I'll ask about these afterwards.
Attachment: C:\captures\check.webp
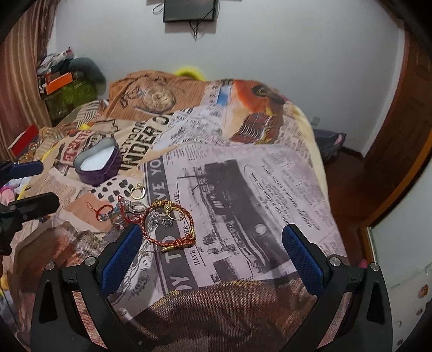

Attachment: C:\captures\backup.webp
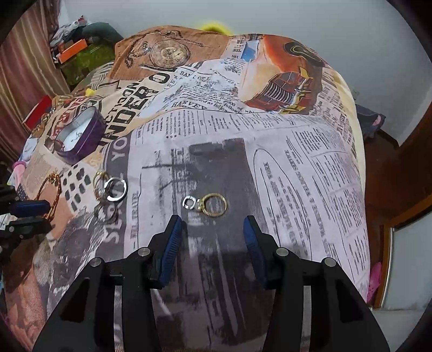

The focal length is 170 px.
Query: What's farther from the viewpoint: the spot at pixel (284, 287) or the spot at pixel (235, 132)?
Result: the spot at pixel (235, 132)
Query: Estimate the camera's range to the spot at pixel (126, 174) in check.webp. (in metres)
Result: 0.215 metres
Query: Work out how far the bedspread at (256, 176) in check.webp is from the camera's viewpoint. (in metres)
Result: 0.254 metres
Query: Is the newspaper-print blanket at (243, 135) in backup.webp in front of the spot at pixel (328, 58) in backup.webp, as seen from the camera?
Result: yes
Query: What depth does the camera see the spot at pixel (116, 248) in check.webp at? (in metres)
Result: 0.077 metres
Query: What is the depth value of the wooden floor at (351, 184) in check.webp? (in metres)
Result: 1.171 metres
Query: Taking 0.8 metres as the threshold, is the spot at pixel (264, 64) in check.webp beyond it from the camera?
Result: yes
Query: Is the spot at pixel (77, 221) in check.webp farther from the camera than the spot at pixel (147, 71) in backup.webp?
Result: no
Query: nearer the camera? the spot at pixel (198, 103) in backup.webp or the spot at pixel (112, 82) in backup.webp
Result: the spot at pixel (198, 103) in backup.webp
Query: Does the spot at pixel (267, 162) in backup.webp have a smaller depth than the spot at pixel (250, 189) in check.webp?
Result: yes
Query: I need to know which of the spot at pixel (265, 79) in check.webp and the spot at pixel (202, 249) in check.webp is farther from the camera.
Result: the spot at pixel (265, 79) in check.webp
